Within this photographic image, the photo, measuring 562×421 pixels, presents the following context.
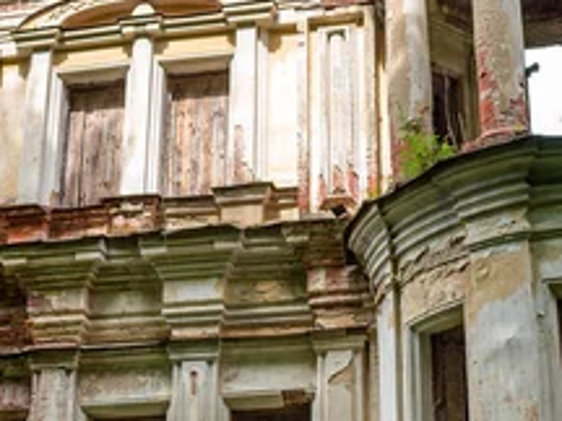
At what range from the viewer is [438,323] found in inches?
415

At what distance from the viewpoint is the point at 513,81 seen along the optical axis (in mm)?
10659

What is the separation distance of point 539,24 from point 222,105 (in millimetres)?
4161

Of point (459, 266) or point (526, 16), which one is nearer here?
point (459, 266)

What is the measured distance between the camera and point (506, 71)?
1069cm

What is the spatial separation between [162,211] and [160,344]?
1663 millimetres

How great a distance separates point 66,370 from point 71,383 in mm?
158

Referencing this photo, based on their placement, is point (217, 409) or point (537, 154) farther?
point (217, 409)

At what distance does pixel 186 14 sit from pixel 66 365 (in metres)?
4.70

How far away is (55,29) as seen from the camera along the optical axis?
584 inches

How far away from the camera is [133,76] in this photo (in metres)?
14.4

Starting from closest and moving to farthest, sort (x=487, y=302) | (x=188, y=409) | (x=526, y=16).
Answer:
(x=487, y=302)
(x=188, y=409)
(x=526, y=16)

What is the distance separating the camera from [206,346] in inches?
498

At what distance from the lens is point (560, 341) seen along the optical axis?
9688mm

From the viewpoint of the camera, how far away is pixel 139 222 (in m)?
13.5

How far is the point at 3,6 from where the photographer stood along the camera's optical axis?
15.2 metres

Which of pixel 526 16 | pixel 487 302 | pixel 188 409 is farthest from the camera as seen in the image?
pixel 526 16

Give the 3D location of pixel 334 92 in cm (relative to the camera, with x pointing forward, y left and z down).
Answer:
(1364, -63, -139)

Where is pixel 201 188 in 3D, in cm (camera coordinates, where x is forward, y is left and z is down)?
(1383, 95, -26)

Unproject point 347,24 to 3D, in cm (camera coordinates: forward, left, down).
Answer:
(1391, -80, -222)

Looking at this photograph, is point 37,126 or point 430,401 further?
point 37,126

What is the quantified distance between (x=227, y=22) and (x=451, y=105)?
298 centimetres

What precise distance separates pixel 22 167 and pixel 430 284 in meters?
6.00
